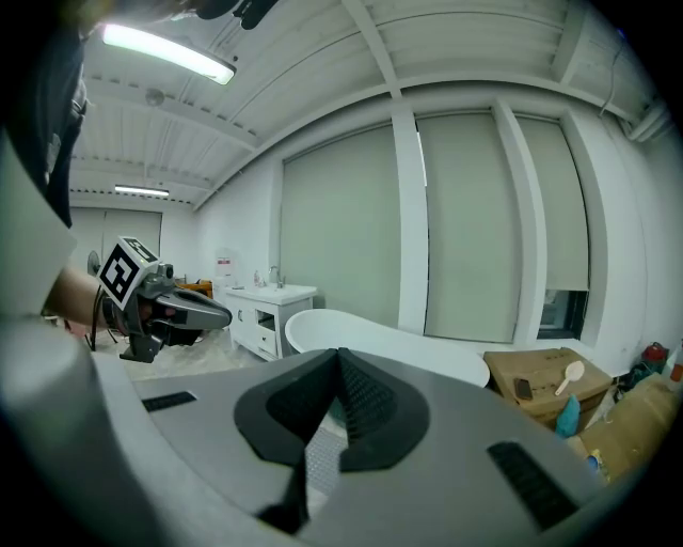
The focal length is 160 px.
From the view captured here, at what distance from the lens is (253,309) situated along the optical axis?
1.368 meters

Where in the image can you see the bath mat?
(314, 463)

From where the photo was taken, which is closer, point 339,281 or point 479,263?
point 479,263

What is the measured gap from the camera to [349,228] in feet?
5.152

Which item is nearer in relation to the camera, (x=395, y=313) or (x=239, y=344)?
(x=395, y=313)

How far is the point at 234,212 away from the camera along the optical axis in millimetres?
2417

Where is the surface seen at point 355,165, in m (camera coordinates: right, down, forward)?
(0.140, -1.108, 1.505)

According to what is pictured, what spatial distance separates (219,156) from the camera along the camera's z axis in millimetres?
1973

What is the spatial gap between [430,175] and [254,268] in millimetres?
2359

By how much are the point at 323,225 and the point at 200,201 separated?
4.083 meters

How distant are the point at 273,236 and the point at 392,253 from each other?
149.8 centimetres

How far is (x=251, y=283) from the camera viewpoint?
2.165 m

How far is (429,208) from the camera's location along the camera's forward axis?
122.9cm

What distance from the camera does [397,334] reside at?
115.7cm

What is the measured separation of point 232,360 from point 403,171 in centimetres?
254.3

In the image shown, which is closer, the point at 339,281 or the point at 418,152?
the point at 418,152

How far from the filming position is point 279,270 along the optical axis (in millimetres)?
2037

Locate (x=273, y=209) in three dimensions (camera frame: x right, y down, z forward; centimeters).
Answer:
(-91.2, -81.1, 196.8)
